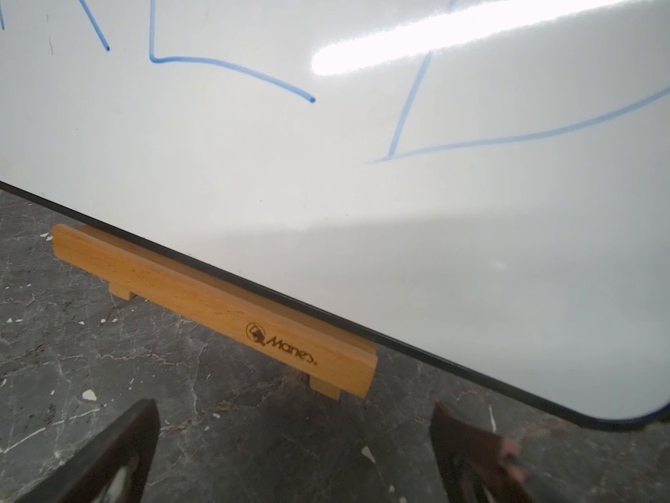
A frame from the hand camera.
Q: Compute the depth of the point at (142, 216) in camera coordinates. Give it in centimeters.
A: It's about 14.8 cm away.
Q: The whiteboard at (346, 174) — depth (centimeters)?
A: Its depth is about 11.7 cm.
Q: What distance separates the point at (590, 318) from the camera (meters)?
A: It's roughly 0.117 m from the lens.
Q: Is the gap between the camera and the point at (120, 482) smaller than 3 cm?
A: No
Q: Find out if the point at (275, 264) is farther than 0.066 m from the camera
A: Yes
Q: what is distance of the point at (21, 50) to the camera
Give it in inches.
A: 5.1 in or so.
